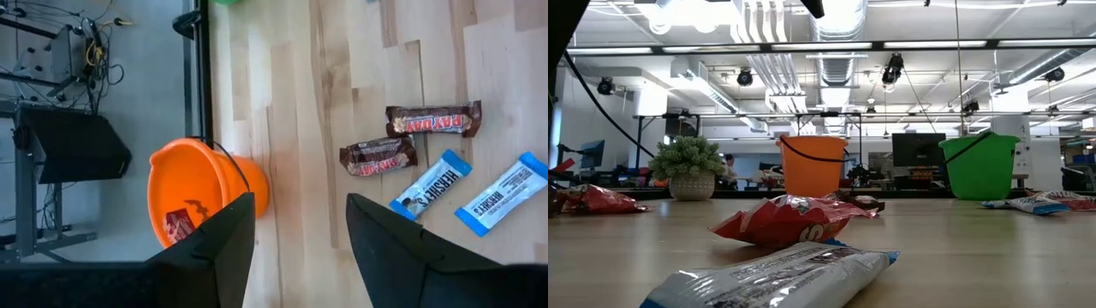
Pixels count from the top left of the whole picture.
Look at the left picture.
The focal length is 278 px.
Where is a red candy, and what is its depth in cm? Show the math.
Location: (178, 226)
Opposite edges: (166, 230), (190, 218)
Size in pixels = sqrt((190 - 166)**2 + (230 - 218)**2) = 27 px
Real size ~ 4.0 cm
Depth = focal length * real size / size in pixels = 278 * 4.0 / 27 = 41.2 cm
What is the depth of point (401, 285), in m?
0.069
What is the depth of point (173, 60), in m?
1.960
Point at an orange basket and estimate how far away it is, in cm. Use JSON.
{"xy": [206, 188], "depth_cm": 48.4}
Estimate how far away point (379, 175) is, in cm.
36.0
